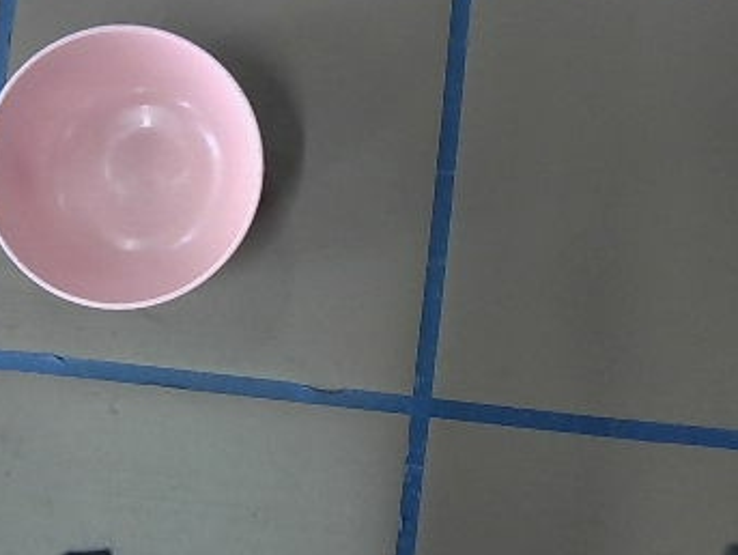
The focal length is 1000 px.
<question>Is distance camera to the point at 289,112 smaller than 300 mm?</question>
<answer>nope</answer>
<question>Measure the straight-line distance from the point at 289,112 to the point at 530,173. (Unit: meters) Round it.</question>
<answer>around 0.13 m</answer>
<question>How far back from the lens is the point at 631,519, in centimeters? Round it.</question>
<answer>around 52 cm</answer>
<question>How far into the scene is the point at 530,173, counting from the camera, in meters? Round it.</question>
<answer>around 0.52 m</answer>
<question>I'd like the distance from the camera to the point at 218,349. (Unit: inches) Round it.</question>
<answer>around 20 in</answer>
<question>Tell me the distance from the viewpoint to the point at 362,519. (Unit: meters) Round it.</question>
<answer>around 0.52 m</answer>
